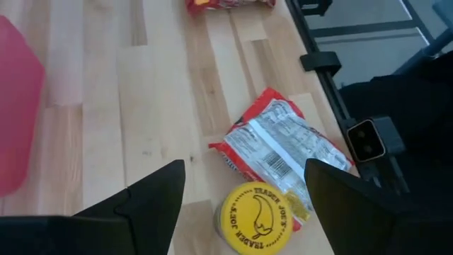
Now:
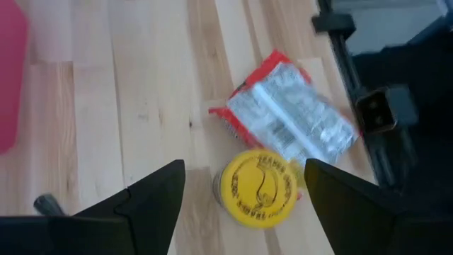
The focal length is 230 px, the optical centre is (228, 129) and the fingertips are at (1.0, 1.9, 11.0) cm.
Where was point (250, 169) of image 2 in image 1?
[248, 200]
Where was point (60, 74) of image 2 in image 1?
[70, 115]
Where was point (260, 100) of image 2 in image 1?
[256, 134]
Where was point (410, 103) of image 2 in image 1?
[396, 131]
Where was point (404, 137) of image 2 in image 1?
[395, 164]
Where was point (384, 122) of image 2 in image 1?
[374, 151]
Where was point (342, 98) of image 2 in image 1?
[334, 130]
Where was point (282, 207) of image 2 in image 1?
[278, 237]
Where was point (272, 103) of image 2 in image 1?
[268, 136]
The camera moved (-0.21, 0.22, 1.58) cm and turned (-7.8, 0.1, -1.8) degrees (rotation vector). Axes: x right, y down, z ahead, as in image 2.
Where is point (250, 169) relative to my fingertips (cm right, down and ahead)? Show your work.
Match in image 1: (248, 200)
Lens distortion: small
Without the rotation = (248, 200) rotated by (7.8, -0.1, 1.8) degrees = (245, 167)
Disparity in x = 245 - 250 = -5 px, too small to triangulate
Depth ≈ 14.3 cm
Right of the camera = (x - centre x) * depth / focal length = (250 - 228) * 14.3 / 230 = 1.4 cm
Down from the camera = (y - centre y) * depth / focal length = (169 - 129) * 14.3 / 230 = 2.5 cm
Offset = (right, down, depth) - fingertips = (1.4, 2.5, 14.3) - (1.0, 1.9, 11.0) = (0.4, 0.6, 3.3) cm
Would the fingertips close on that exact spot? no
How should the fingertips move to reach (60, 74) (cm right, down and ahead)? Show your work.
Match in image 1: (70, 115)
Lens distortion: small
Without the rotation = (70, 115) rotated by (7.8, -0.1, 1.8) degrees = (67, 78)
Disparity in x = 67 - 60 = 7 px, too small to triangulate
Depth ≈ 25.6 cm
Right of the camera ≈ -18.9 cm
Down from the camera ≈ -6.3 cm
Offset = (right, down, depth) - fingertips = (-18.9, -6.3, 25.6) - (1.0, 1.9, 11.0) = (-19.9, -8.2, 14.6) cm
Would the fingertips close on that exact spot? no
